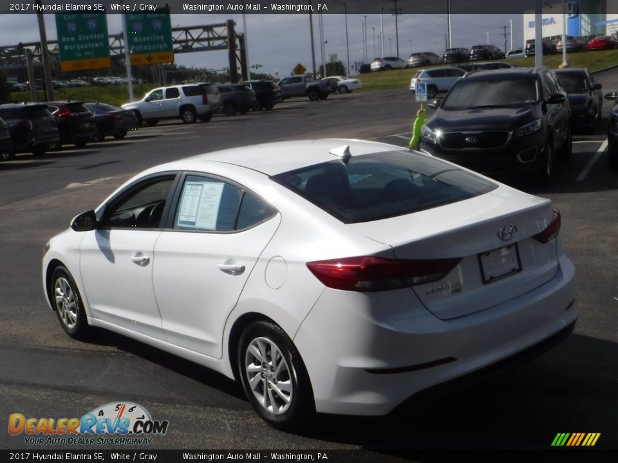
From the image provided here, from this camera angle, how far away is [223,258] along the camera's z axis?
175 inches

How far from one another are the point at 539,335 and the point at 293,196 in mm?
1559

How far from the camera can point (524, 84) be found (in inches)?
508

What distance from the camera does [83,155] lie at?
2473cm

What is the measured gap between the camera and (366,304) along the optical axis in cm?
371

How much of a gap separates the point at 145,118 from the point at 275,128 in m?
13.1

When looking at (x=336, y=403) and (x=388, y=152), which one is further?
(x=388, y=152)

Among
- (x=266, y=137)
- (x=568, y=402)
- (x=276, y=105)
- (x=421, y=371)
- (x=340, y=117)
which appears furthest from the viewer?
(x=276, y=105)

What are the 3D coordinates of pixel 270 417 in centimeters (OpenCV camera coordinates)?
(-21, 104, 429)

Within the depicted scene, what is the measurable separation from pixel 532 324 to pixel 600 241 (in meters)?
4.61

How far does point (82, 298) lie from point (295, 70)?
56206 mm

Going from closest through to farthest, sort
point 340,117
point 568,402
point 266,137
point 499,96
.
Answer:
point 568,402, point 499,96, point 266,137, point 340,117

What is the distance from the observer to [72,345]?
6.17 metres

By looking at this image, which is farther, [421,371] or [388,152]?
[388,152]

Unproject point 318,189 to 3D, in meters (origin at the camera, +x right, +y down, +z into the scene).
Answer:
(0.05, -0.25, 4.46)

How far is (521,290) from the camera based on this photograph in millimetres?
4148

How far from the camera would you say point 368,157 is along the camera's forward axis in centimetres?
497

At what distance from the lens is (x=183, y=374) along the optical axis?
5.36 metres

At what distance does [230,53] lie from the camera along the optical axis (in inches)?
2298

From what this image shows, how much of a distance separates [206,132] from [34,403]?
86.8ft

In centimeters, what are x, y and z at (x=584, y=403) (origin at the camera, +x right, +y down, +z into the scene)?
(158, 99, 440)

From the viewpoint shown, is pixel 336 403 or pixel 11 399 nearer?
pixel 336 403

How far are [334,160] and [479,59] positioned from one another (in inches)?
2472
